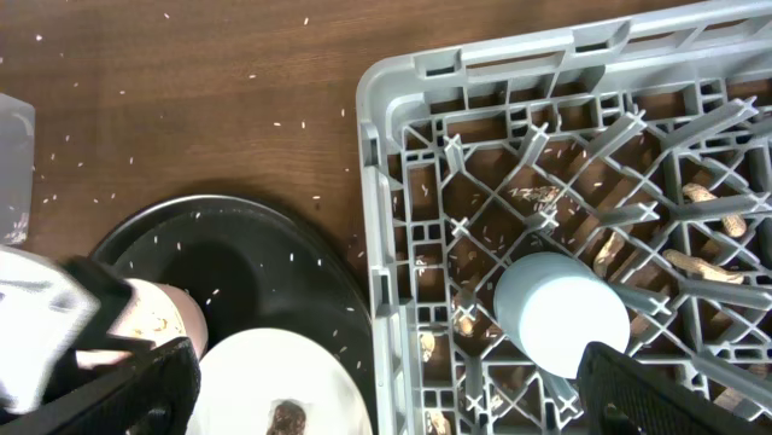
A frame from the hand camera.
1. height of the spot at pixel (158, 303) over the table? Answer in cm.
around 4.9 cm
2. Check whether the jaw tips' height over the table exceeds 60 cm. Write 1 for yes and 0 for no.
0
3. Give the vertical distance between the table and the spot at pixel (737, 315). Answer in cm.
around 2.2 cm
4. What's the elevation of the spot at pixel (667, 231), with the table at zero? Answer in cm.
around 2.0 cm
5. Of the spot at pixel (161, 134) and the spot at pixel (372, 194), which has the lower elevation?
the spot at pixel (161, 134)
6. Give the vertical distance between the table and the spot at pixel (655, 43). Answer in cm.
around 7.3 cm
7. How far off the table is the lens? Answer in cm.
around 34.0 cm
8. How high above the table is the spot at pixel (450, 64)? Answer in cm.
around 8.6 cm
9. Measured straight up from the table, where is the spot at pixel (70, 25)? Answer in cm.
around 0.0 cm
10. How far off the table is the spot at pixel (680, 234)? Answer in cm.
around 1.6 cm
